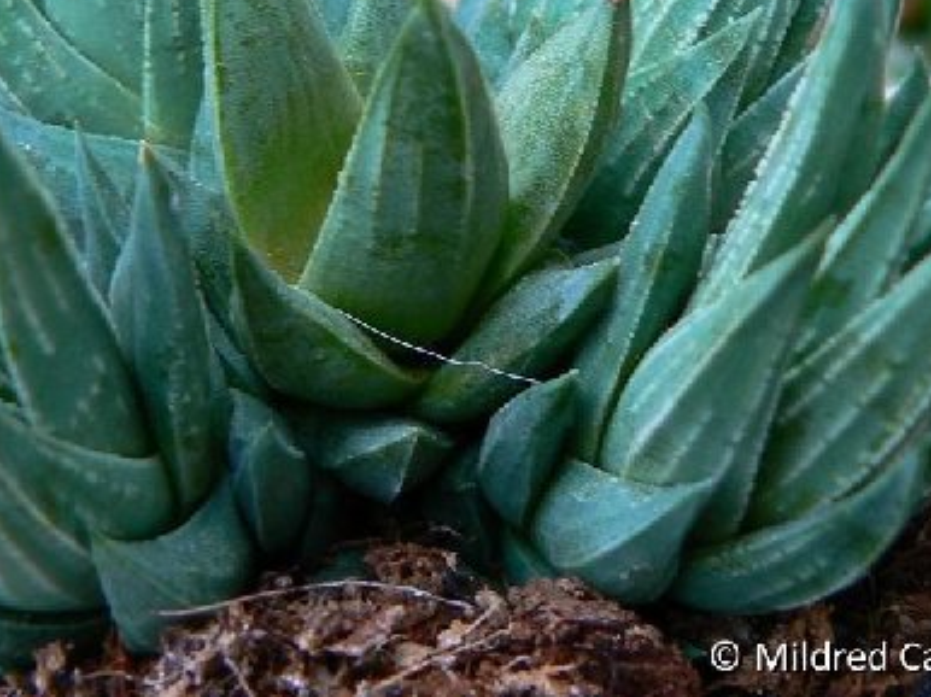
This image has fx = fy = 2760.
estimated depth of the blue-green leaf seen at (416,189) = 20.2 cm
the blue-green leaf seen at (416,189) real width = 1.2 cm
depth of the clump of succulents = 21.6 cm
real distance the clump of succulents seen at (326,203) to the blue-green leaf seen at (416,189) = 1.5 cm
